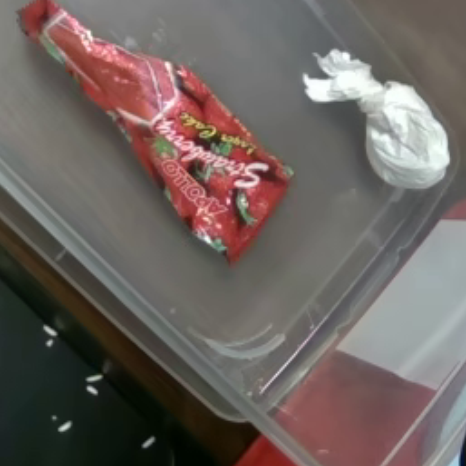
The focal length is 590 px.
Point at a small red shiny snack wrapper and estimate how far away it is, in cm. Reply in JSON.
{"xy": [223, 178], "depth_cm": 26.0}
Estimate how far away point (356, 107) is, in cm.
29.2
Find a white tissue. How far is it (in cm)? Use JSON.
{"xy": [408, 155], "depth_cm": 26.9}
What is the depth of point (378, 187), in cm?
29.6
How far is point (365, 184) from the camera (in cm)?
29.4
